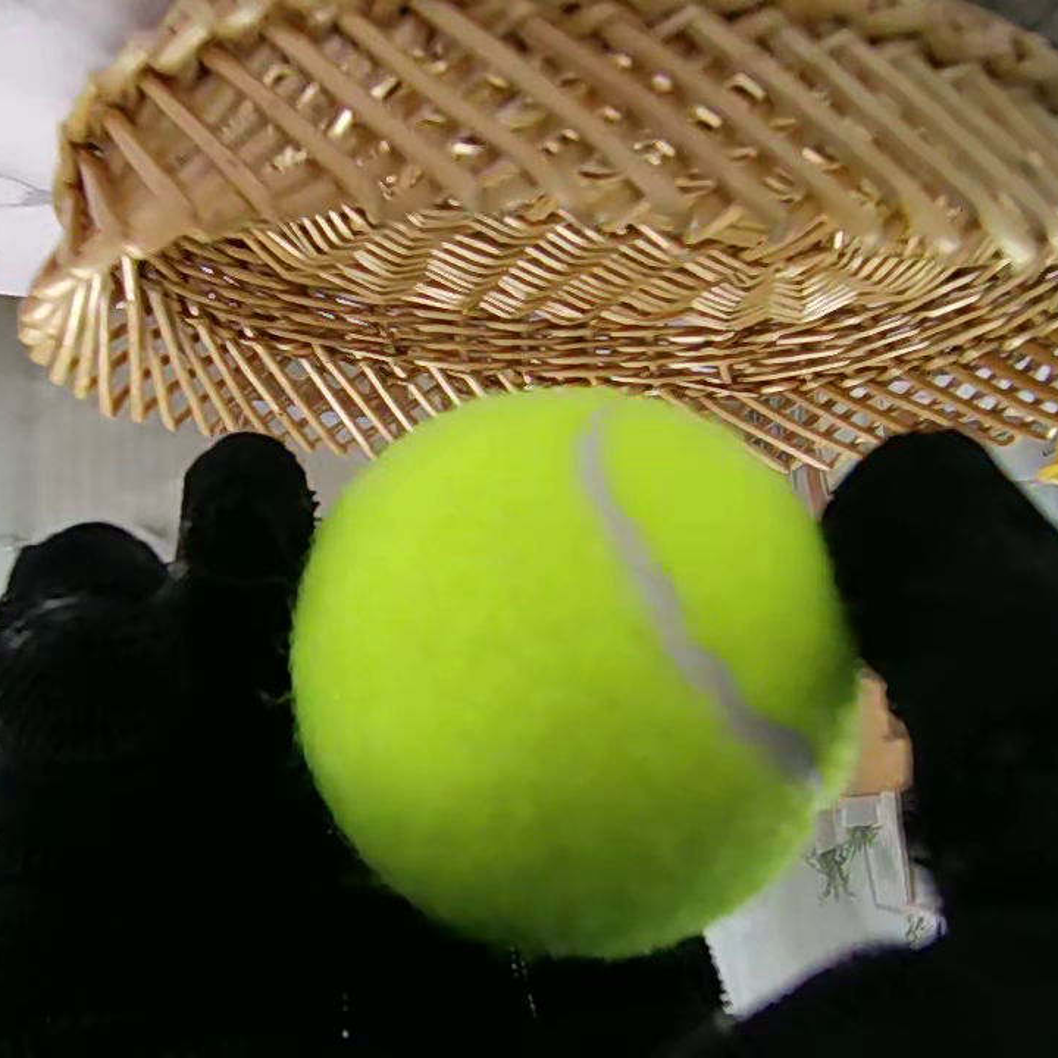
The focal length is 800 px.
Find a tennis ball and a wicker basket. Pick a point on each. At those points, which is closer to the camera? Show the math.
Tennis ball: at (573, 659), depth ~ 7.4 cm
Wicker basket: at (814, 215), depth ~ 11.9 cm
Compare the depths: 7.4 < 11.9
Closer to the camera: tennis ball
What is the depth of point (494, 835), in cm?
7.6
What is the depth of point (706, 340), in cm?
32.6
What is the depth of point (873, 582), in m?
0.081
